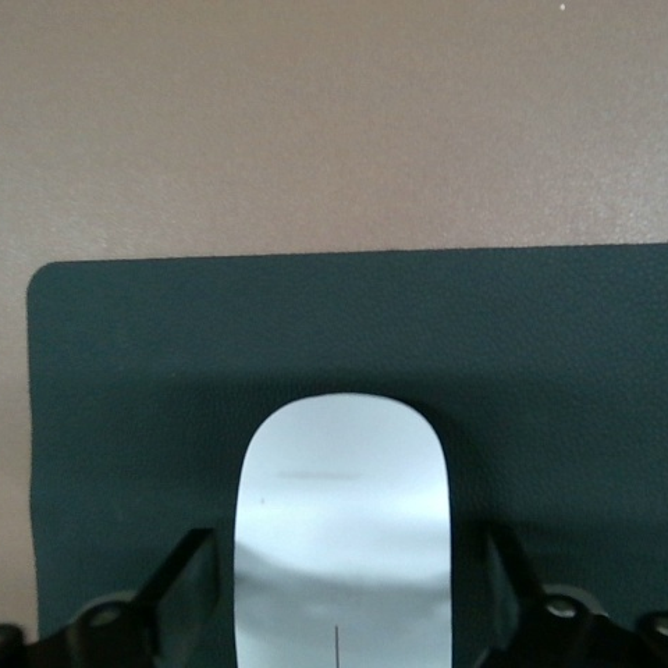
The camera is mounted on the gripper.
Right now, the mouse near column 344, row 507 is 0.03 m from the gripper tips.
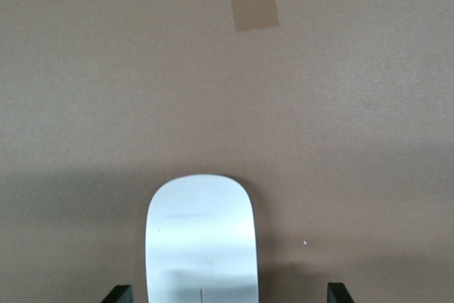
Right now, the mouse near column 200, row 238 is 0.03 m from the gripper tips.
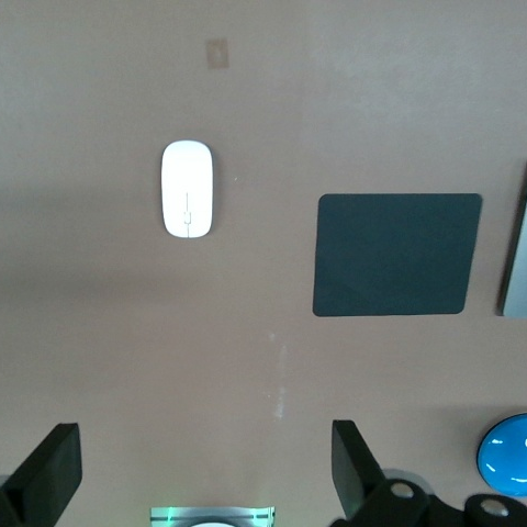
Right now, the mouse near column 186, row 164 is 0.37 m from the gripper tips.
